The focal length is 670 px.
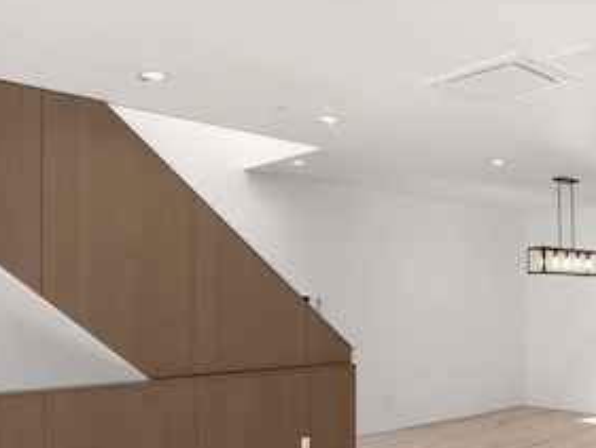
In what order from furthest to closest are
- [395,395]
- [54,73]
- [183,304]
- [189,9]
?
[395,395]
[183,304]
[54,73]
[189,9]

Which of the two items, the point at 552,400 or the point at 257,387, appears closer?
the point at 257,387

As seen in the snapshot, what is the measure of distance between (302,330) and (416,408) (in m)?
2.97

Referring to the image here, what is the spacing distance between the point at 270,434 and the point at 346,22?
9.92 feet

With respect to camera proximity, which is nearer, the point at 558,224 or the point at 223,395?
the point at 223,395

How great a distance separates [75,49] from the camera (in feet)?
11.6

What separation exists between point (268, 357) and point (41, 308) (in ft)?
5.47

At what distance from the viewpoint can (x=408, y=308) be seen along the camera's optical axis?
768 cm

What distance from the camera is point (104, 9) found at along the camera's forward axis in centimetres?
307

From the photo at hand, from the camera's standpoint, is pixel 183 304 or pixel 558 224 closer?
pixel 183 304

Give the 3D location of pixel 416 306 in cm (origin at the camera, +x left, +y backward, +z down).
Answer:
(-140, -777, 99)

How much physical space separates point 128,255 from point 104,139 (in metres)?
0.74

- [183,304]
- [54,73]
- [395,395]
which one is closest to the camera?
[54,73]

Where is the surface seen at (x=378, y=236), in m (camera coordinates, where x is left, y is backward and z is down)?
(-0.91, -7.49, 0.16)

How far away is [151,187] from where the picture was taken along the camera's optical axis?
4.50 meters

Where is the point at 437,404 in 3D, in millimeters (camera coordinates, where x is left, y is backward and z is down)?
(-1693, -7830, 2186)

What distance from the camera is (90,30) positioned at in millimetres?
3292

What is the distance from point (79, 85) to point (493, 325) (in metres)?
6.37

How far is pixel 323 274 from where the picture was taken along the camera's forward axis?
6.91 metres

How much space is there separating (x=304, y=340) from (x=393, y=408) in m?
2.55

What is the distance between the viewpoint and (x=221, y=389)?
4640 millimetres

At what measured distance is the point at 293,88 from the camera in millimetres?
4075

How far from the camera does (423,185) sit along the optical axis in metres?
7.17
